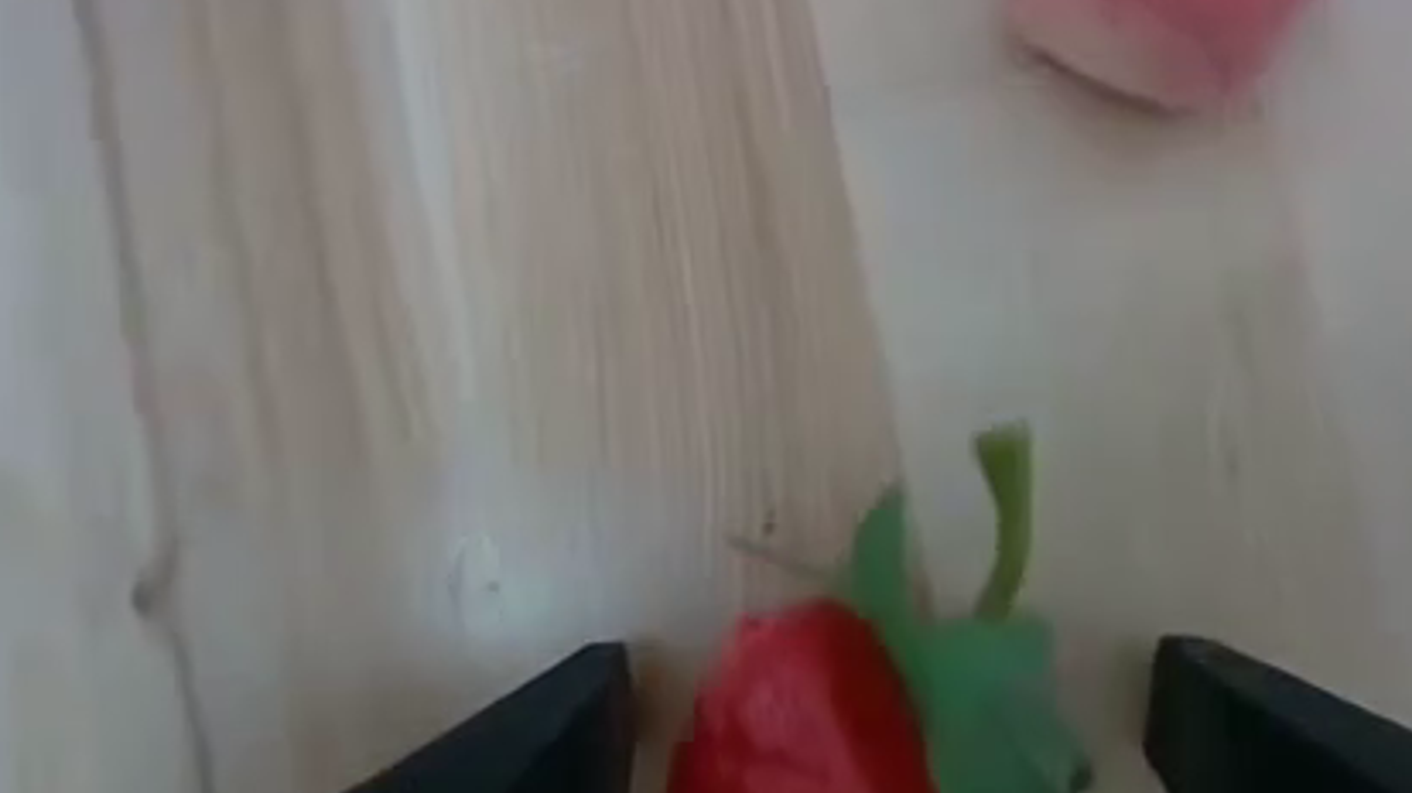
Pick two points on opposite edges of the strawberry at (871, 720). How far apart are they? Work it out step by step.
Real span ≈ 3.5 cm
Edges: (674, 757), (1038, 690)
Span in the image = √((1038 - 674)² + (757 - 690)²) = 370 px
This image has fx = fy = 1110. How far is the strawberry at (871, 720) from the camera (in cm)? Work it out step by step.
Distance from the camera = focal length × real span / span in the image = 1110 × 3.5 / 370 = 10.5 cm
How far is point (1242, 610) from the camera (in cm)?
11.0
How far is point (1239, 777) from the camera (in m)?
0.089
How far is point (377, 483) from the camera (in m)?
0.115
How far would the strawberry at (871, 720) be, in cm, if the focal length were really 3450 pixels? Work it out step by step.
Distance from the camera = focal length × real span / span in the image = 3450 × 3.5 / 370 = 32.6 cm
